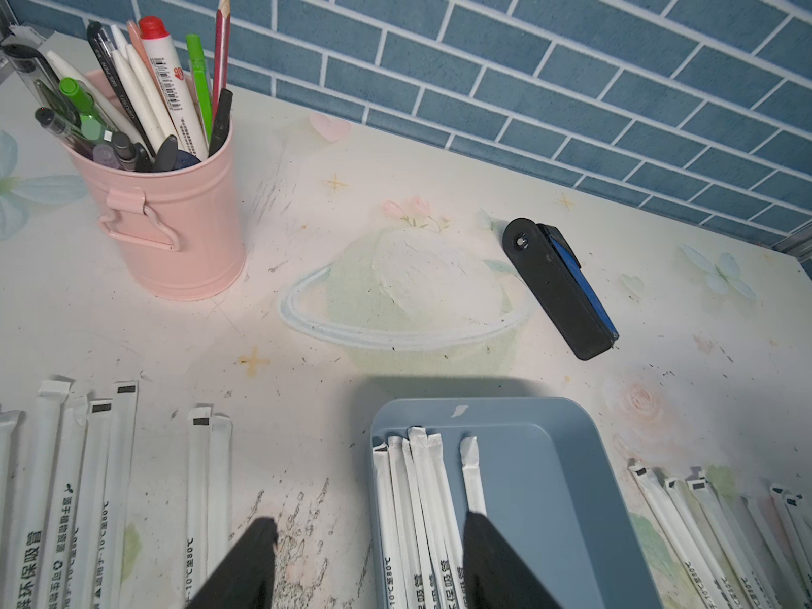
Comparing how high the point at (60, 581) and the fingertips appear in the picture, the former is lower.
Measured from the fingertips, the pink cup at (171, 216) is 20 centimeters away.
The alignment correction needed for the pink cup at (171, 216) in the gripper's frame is 12 centimeters to the left and 5 centimeters up.
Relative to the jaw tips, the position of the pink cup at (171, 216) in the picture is higher.
